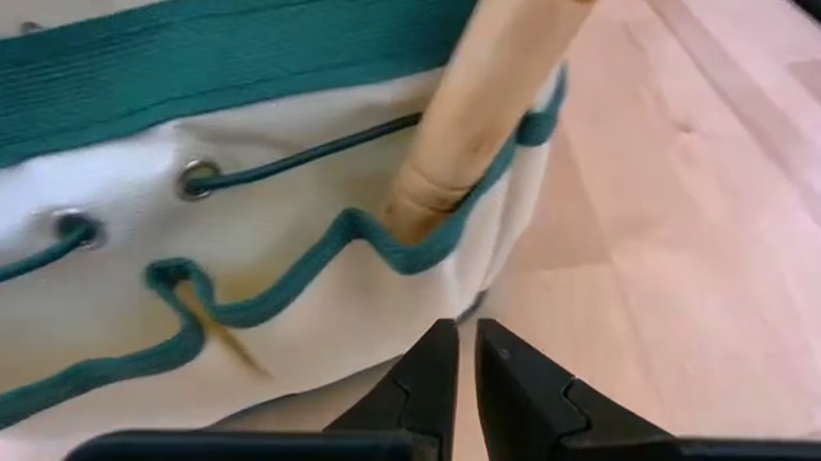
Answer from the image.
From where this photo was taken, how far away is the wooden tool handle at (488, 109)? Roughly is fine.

About 8 cm

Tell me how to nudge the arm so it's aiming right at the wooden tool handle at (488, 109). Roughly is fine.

Right by 0 cm; up by 5 cm

